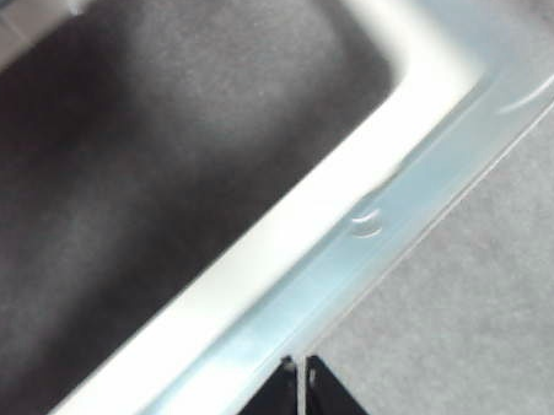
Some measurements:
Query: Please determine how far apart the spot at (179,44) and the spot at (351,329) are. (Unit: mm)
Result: It's about 139mm.
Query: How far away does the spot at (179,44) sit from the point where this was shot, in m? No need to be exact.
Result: It's 0.23m away.
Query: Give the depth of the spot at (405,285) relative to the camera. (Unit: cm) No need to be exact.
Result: Looks like 24cm.
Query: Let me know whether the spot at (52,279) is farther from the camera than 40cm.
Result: No
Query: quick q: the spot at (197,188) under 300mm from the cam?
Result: Yes
